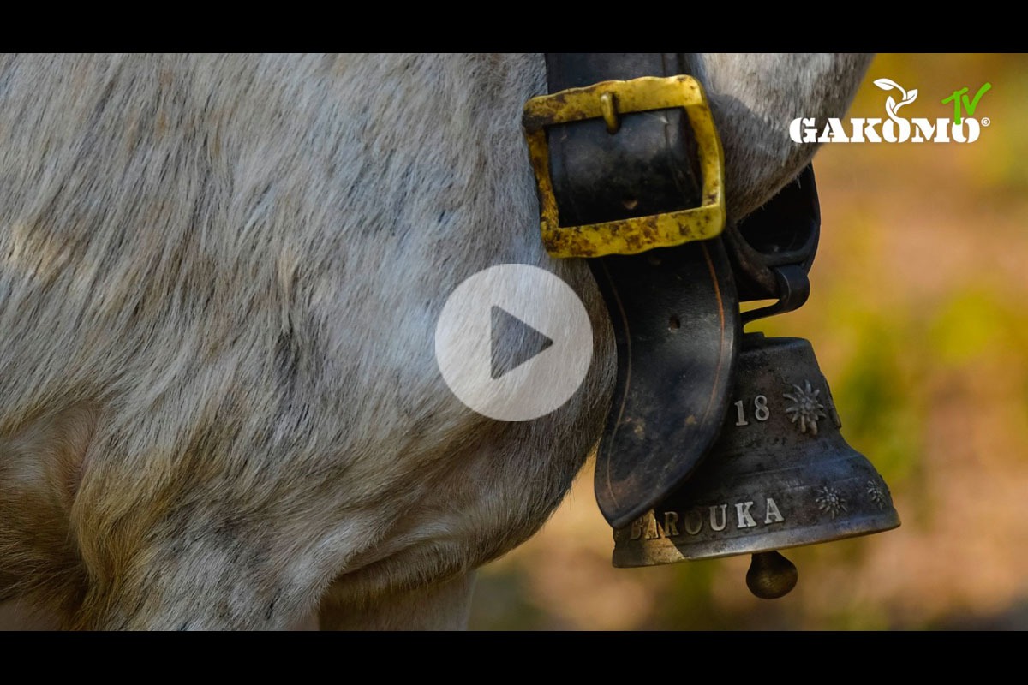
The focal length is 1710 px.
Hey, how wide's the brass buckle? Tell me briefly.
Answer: 109 mm or so.
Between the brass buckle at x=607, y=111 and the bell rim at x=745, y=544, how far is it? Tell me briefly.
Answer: About 233 mm apart.
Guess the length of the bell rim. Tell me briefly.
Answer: close to 151 mm
